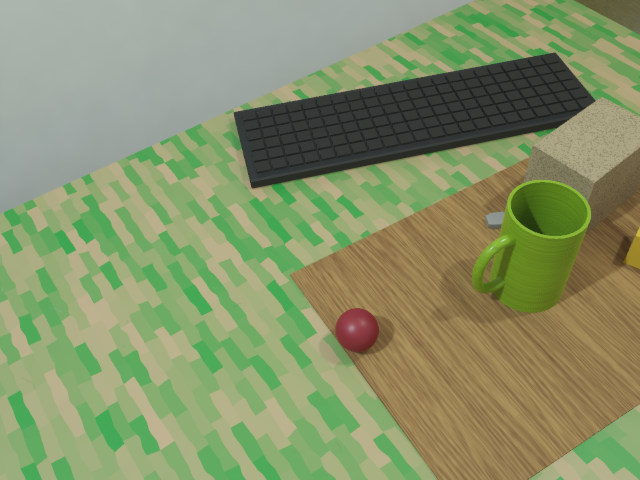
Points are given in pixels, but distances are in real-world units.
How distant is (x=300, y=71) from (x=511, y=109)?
35.8 cm

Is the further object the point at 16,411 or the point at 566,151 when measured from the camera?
the point at 566,151

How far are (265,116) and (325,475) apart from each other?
0.449 m

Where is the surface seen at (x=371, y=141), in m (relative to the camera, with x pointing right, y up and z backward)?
(0.060, 0.115, -0.788)

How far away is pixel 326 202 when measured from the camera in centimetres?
75.0

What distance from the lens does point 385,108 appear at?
0.826m

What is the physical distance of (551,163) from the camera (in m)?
0.652

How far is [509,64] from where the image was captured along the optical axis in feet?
2.865

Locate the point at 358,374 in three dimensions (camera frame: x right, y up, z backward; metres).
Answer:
(0.035, -0.121, -0.608)

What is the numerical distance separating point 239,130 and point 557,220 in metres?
0.389

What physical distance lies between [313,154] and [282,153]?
36 millimetres

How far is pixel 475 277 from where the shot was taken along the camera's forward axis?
598 mm

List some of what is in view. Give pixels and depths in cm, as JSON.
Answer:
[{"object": "keyboard", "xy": [407, 118], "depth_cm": 81.2}, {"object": "mug", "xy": [531, 254], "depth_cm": 58.0}]

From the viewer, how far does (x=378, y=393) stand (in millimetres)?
592

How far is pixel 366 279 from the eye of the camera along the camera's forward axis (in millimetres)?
675

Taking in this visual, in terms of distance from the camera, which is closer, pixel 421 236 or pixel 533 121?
pixel 421 236

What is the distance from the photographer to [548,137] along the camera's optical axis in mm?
664

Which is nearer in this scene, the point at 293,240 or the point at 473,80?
the point at 293,240
